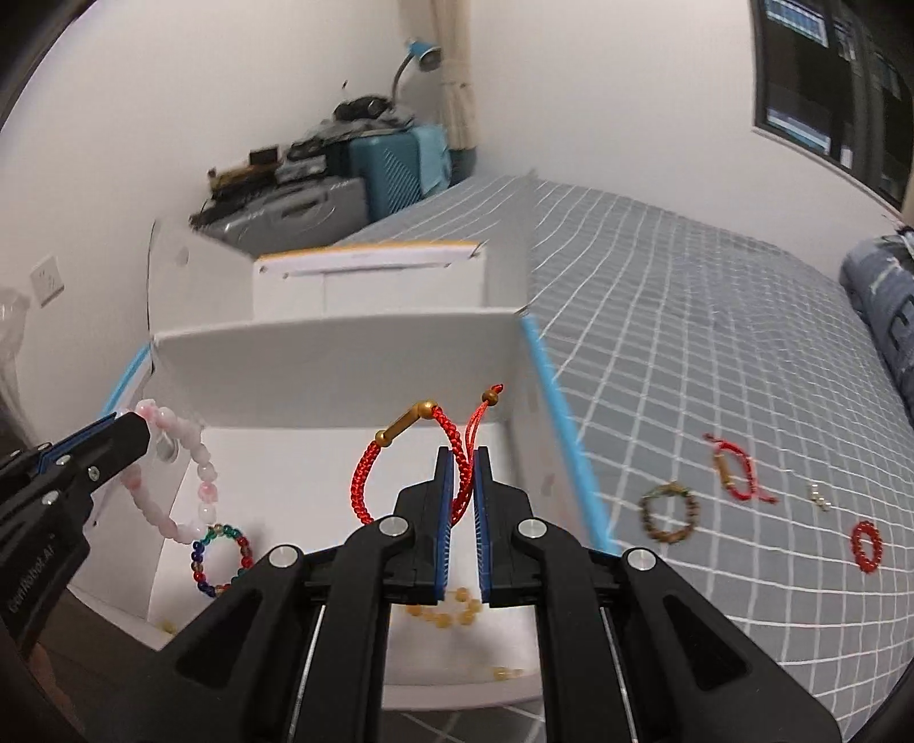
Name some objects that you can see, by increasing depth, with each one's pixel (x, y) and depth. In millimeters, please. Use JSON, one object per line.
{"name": "multicolored bead bracelet", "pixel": [227, 530], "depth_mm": 214}
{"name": "brown bead bracelet", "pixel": [672, 488], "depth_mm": 265}
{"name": "white cardboard box", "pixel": [289, 378], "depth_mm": 270}
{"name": "gray suitcase", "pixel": [325, 211], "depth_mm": 767}

